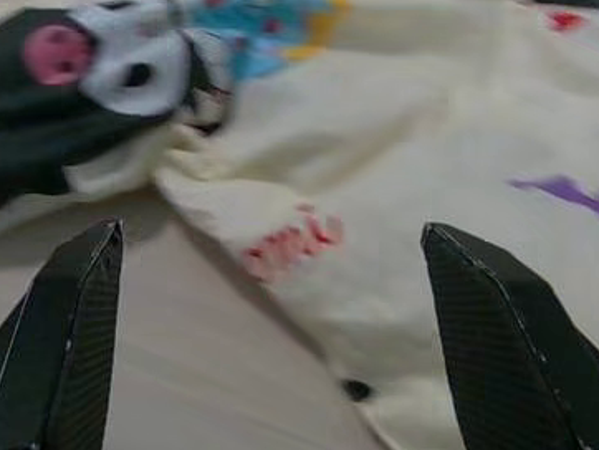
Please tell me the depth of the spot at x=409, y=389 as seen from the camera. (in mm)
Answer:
394 mm
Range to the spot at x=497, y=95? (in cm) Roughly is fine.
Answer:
49 cm
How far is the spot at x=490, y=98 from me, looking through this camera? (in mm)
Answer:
483 mm
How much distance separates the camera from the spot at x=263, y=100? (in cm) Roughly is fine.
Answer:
47 cm
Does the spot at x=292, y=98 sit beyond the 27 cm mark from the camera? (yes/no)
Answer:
Yes
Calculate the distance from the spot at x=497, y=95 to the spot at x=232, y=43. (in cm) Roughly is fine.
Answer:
19 cm
